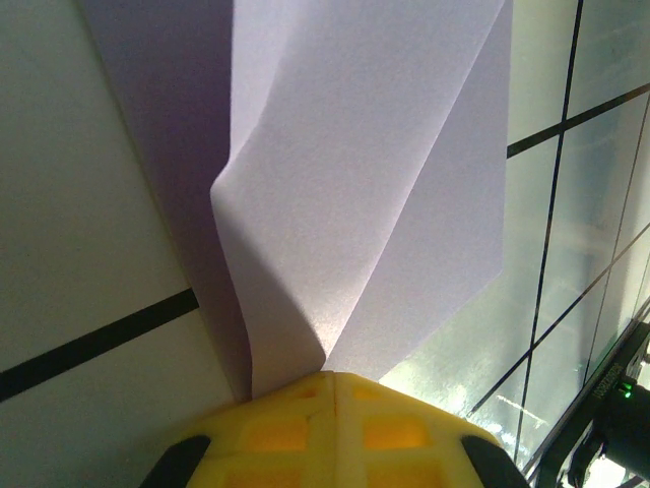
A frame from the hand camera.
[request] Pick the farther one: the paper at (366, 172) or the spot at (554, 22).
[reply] The spot at (554, 22)
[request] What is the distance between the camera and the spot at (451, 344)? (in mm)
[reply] 131 mm
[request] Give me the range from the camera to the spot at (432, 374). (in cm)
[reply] 12.8 cm
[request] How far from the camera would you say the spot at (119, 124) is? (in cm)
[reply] 5.2 cm
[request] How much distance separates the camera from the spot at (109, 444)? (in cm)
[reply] 6.3 cm
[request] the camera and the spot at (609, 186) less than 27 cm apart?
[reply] Yes
